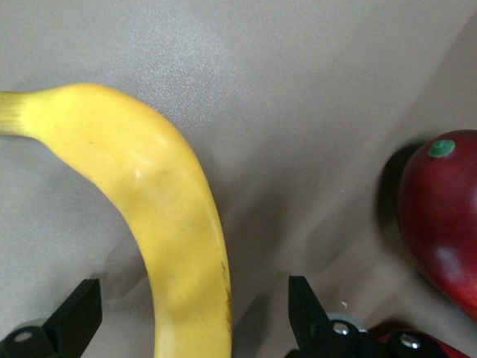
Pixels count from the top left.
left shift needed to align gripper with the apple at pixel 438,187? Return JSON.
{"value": false}
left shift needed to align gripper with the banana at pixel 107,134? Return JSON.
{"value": true}
